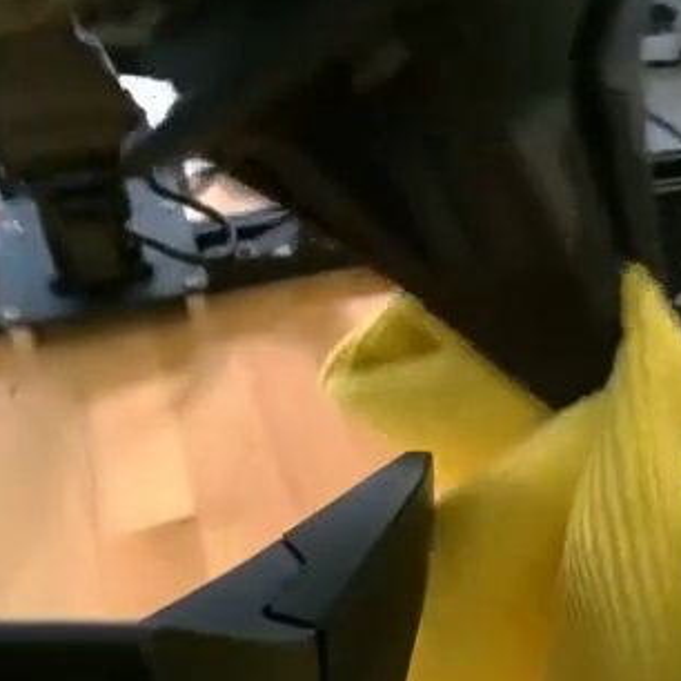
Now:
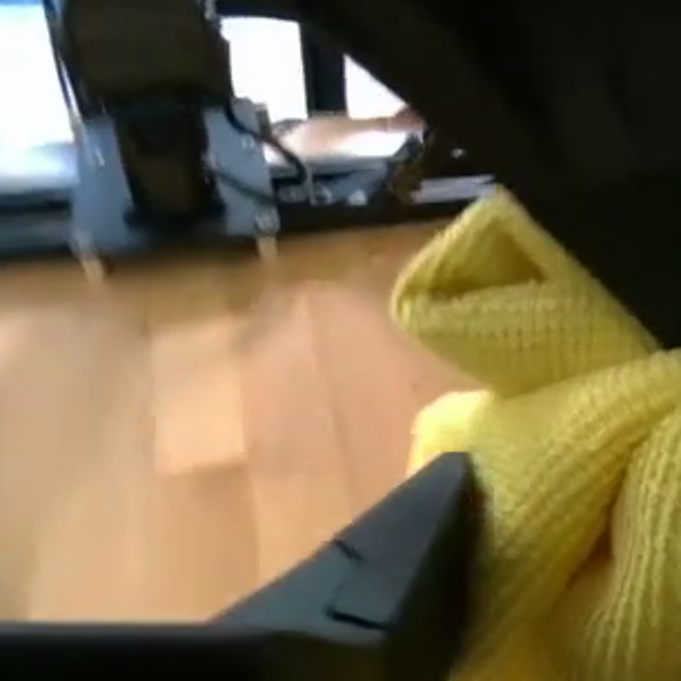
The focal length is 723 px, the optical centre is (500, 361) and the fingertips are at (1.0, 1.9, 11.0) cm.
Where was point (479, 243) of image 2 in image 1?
[387, 329]
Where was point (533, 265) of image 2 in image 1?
[433, 342]
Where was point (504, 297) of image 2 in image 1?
[412, 367]
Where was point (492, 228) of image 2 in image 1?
[397, 317]
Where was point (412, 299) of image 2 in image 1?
[336, 374]
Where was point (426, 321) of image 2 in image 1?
[348, 390]
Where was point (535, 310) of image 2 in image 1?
[439, 377]
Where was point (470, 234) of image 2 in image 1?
[380, 324]
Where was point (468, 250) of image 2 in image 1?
[378, 335]
